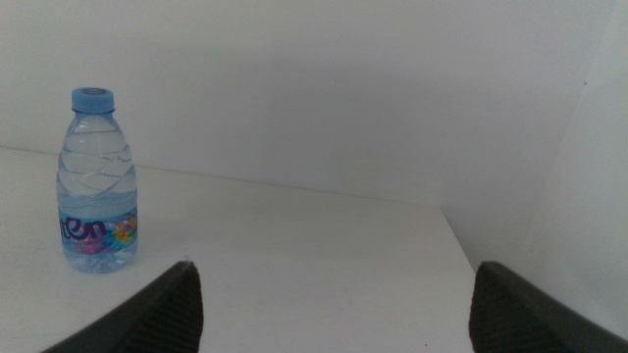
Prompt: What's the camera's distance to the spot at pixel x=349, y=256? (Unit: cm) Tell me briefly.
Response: 51.3 cm or so.

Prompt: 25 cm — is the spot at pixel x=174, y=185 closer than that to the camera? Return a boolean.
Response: false

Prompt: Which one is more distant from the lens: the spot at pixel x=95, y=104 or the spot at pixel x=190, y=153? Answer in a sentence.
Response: I think the spot at pixel x=190, y=153.

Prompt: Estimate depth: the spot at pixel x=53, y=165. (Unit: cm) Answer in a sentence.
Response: Its depth is about 61.4 cm.

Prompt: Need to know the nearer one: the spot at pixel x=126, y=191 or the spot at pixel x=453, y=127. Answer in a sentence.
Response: The spot at pixel x=126, y=191 sits closer.

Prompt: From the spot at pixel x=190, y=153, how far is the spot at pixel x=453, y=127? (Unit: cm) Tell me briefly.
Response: About 37.5 cm, straight-line.

